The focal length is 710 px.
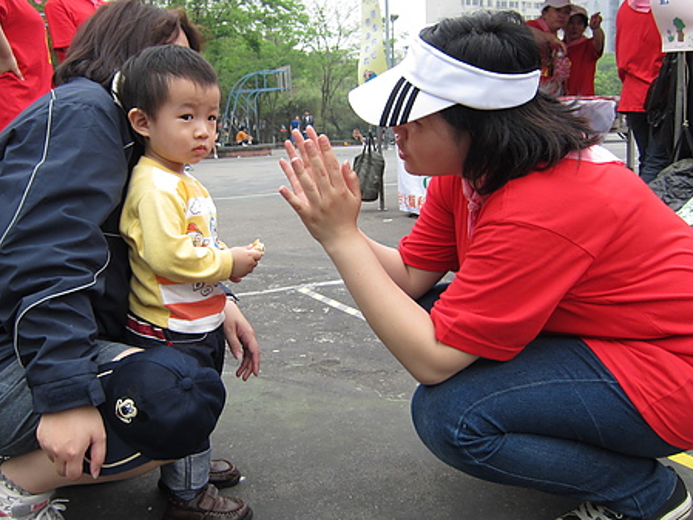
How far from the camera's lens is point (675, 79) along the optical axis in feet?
16.3

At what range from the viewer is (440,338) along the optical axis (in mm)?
1590

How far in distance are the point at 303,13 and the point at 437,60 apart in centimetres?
3218

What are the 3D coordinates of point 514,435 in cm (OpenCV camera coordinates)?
(39, 40, 166)

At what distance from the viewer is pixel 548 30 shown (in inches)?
230

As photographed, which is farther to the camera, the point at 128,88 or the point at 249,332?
the point at 249,332

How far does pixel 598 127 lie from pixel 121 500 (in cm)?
159

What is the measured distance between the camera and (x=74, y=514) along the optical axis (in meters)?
1.86

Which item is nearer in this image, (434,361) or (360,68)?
(434,361)

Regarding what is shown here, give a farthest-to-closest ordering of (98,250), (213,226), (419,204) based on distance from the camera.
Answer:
(419,204), (213,226), (98,250)

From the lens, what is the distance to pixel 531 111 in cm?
163

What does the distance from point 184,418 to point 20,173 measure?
622 mm

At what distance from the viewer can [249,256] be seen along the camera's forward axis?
178 centimetres

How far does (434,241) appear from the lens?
214 cm

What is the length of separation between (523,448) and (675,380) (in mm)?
355

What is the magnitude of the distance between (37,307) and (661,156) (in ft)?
15.9

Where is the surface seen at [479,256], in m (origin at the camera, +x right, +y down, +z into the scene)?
(0.29, -0.01, 1.58)

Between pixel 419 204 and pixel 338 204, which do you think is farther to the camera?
pixel 419 204

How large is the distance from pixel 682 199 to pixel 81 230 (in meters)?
3.77

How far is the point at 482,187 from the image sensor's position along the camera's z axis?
1699 millimetres

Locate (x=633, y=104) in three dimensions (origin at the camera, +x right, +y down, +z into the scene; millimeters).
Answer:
(2096, -1141, 5346)

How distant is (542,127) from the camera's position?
5.28 feet

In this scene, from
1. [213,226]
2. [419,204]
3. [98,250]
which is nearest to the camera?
[98,250]
